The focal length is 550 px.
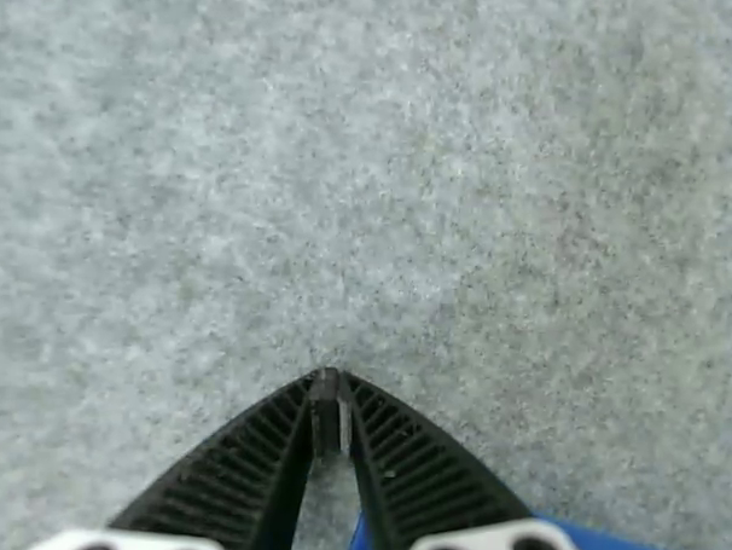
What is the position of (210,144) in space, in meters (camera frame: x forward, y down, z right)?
(0.120, -0.028, -0.034)

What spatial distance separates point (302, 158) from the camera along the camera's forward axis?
122 mm

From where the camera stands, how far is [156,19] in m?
0.118

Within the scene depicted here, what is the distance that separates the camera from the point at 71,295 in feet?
0.384

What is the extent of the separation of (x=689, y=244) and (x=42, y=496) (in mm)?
157

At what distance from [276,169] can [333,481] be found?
0.071 m

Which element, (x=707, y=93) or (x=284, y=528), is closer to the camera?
(x=284, y=528)

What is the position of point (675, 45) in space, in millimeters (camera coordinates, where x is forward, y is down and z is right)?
(132, -54, 73)

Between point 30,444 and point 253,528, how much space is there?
6.8 centimetres

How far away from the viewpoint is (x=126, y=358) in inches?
4.67

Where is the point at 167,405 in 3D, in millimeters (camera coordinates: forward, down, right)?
(119, 28, -43)

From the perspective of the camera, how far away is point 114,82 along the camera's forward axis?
0.118 meters

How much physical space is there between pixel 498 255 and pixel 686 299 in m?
0.047

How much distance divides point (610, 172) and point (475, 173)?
3.2 cm

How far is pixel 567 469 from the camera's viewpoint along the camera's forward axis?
13.0 centimetres

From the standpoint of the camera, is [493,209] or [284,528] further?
[493,209]

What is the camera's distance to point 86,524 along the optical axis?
0.118 meters

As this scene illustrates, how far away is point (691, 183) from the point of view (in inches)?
5.21

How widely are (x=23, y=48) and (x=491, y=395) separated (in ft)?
0.417

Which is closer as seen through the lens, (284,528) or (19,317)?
(284,528)

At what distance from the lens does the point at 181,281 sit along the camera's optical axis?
0.392 ft
